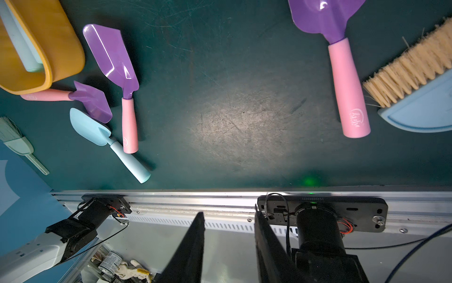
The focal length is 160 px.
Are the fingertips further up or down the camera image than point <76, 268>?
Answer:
Up
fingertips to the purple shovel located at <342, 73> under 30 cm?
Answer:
Yep
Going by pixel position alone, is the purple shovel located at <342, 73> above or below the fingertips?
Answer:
Above
